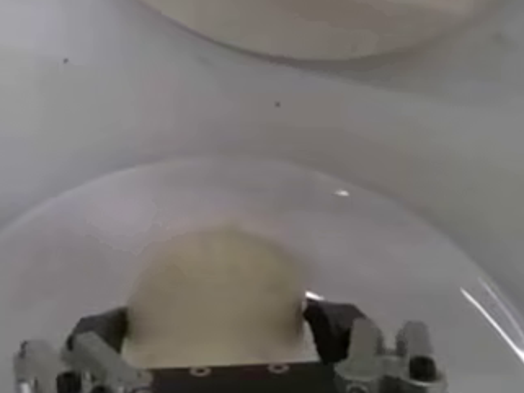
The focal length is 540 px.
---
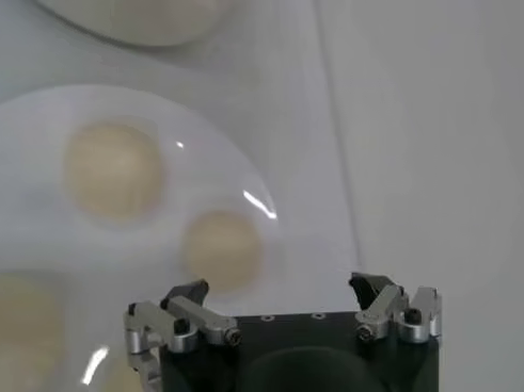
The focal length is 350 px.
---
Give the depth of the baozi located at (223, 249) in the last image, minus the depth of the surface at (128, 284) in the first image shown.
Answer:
0.127 m.
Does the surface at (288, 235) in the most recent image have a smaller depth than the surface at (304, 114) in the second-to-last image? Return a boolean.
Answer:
False
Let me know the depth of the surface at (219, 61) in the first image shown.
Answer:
About 0.286 m.
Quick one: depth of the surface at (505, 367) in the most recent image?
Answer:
About 0.365 m.
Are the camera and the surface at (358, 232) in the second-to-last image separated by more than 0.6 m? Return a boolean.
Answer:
False
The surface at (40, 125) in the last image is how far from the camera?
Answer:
About 0.273 m.
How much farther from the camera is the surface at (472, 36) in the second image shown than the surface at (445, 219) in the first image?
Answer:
0.117 m.
